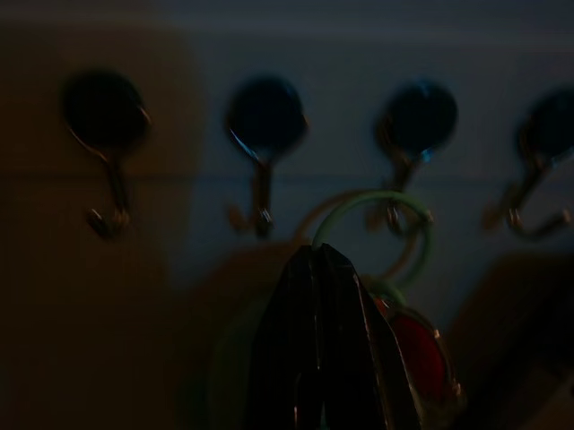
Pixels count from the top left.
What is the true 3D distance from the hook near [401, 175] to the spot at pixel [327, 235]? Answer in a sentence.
Taking depth into account, the hook near [401, 175] and the spot at pixel [327, 235] are 0.030 meters apart.
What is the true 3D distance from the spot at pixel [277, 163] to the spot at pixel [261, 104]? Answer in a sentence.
Taking depth into account, the spot at pixel [277, 163] and the spot at pixel [261, 104] are 0.018 meters apart.
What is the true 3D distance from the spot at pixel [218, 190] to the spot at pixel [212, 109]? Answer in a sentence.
Taking depth into account, the spot at pixel [218, 190] and the spot at pixel [212, 109] are 0.024 meters apart.
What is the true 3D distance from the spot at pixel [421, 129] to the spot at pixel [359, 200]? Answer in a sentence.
Taking depth into account, the spot at pixel [421, 129] and the spot at pixel [359, 200] are 0.028 meters apart.
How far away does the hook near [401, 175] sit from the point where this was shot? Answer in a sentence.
The distance between the lens and the hook near [401, 175] is 0.113 meters.
